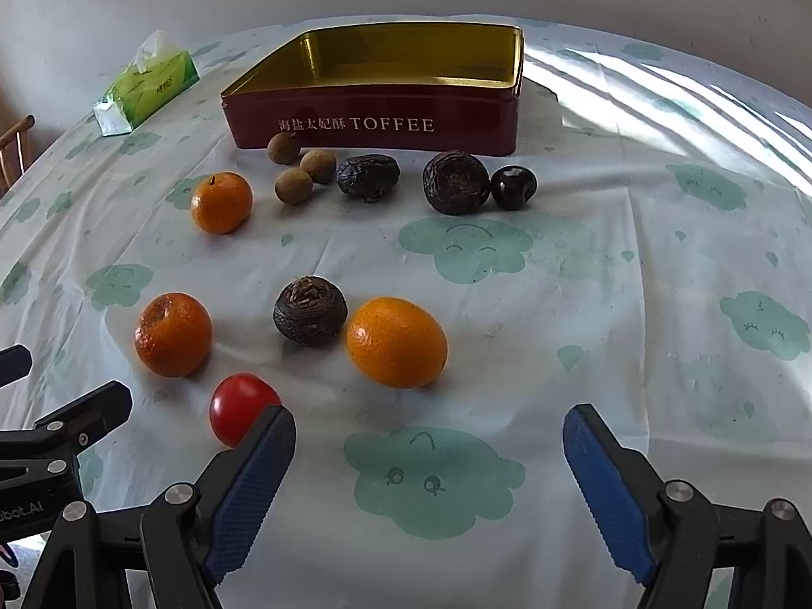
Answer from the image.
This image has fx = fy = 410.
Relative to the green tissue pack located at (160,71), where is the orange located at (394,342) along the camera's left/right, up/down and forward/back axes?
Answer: Right 0.344 metres, down 0.317 metres and back 0.235 metres.
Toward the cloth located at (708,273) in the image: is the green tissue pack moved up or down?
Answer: Down.
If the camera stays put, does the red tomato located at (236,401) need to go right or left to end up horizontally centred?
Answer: Right.
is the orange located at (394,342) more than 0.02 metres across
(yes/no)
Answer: Yes.
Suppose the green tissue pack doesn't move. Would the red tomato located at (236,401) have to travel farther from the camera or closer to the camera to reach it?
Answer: Farther.
